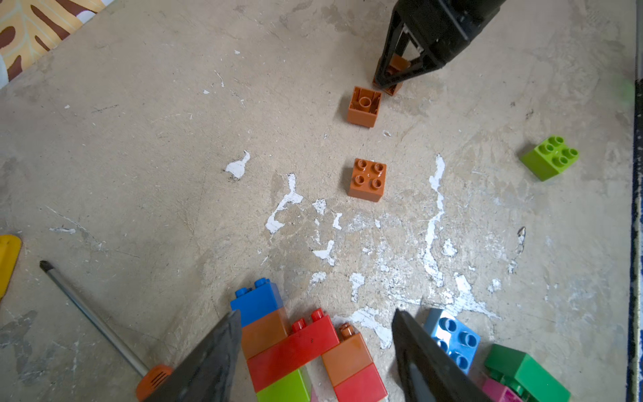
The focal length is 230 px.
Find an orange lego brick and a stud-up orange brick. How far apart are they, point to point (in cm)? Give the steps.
Orange lego brick: pixel (347, 359), depth ≈ 15.5 cm
Stud-up orange brick: pixel (369, 172), depth ≈ 22.0 cm
Difference in the image plane ≈ 13.1 cm
Depth difference = 22.0 - 15.5 = 6.5 cm
Distance = √(difference in the image plane² + depth difference²) = √(13.1² + 6.5²) = 14.6 cm
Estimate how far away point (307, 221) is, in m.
0.221
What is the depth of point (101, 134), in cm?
25.7
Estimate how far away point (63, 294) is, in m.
0.198
